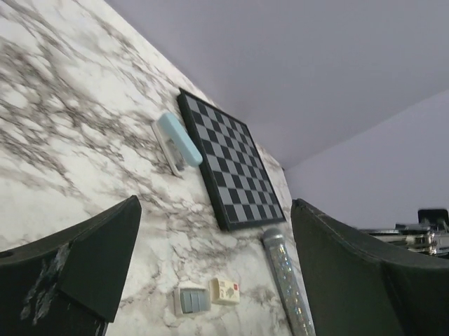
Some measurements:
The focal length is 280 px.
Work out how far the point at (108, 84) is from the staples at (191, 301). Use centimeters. 34.0 centimeters
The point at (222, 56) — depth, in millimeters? 669 millimeters
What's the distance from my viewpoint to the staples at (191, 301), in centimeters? 34.8 centimeters
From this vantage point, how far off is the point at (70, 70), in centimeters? 37.0 centimeters
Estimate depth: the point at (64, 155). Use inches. 12.1 inches
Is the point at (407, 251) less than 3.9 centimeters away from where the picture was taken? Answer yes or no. No
